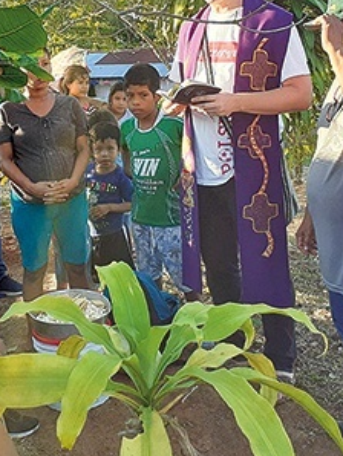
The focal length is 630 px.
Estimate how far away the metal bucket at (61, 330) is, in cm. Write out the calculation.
Opposite edges: (32, 341), (108, 300)
Actual size ≈ 35.5 cm
Size in pixels = √((108 - 32)² + (341 - 300)²) = 86 px
Distance = focal length · actual size / size in pixels = 630 · 35.5 / 86 = 260.1 cm
